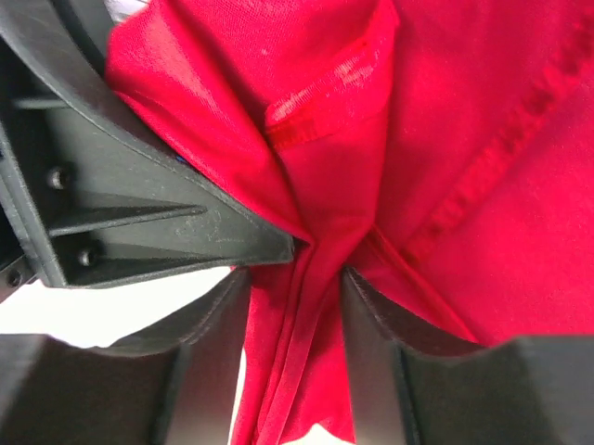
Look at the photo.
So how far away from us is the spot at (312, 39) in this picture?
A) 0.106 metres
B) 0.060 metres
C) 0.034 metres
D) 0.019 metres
A) 0.106 metres
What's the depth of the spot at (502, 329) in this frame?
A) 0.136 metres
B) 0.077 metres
A) 0.136 metres
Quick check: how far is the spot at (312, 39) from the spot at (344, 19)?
0.010 metres
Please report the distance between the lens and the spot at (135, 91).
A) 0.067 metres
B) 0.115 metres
B) 0.115 metres
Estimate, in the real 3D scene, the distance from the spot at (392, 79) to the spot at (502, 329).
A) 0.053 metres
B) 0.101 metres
B) 0.101 metres
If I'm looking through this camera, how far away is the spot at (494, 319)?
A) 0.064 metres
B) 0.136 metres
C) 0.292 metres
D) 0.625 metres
B) 0.136 metres
